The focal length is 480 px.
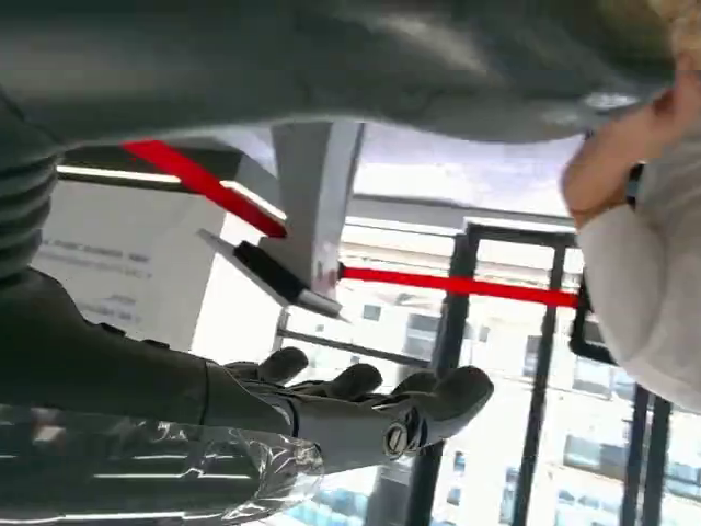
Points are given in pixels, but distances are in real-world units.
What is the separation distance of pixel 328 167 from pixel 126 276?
240.4cm

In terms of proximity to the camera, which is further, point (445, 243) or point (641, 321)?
point (445, 243)

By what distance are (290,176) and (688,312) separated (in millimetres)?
920

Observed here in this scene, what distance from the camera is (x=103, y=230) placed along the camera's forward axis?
3283mm

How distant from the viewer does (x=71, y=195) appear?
3418 millimetres

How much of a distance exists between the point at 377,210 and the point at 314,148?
2.327 m

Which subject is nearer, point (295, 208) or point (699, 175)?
point (699, 175)

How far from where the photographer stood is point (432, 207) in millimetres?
3525

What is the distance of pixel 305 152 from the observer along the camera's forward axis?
4.121ft

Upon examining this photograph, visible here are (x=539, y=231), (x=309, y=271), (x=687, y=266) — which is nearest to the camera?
(x=687, y=266)

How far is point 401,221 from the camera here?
3490 millimetres

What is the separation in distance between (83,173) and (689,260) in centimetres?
368.3

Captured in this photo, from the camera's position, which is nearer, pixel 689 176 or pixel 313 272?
pixel 689 176

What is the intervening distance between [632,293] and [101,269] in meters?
3.307

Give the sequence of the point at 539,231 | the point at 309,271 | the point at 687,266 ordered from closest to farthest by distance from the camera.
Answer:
the point at 687,266
the point at 309,271
the point at 539,231

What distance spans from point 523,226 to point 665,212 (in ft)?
9.463

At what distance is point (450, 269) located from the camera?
370.8 centimetres

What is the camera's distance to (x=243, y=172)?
3298 millimetres

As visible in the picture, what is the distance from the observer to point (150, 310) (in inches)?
120.95

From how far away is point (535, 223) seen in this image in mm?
3434

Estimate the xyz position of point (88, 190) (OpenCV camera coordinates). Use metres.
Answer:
(-1.875, -0.521, 3.390)

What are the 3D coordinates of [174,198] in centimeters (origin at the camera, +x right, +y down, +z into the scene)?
(-118.5, -43.2, 320.5)

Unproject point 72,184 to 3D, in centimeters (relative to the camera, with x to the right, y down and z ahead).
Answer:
(-201.4, -56.8, 344.0)
